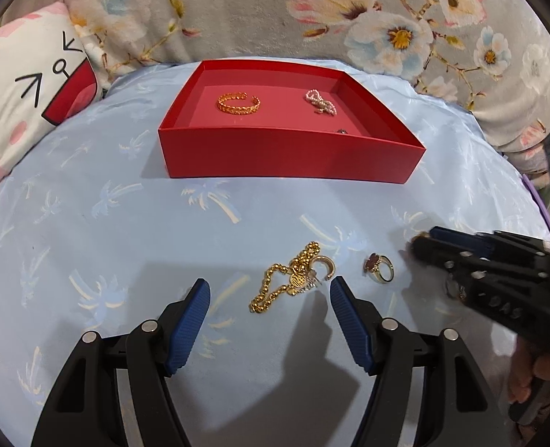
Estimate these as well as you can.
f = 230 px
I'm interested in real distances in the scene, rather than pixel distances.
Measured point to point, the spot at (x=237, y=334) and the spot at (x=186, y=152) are 13.3 cm apart.
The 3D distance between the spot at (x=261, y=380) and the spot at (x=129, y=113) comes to 34.9 cm.
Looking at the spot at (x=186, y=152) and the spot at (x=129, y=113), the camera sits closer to the spot at (x=186, y=152).
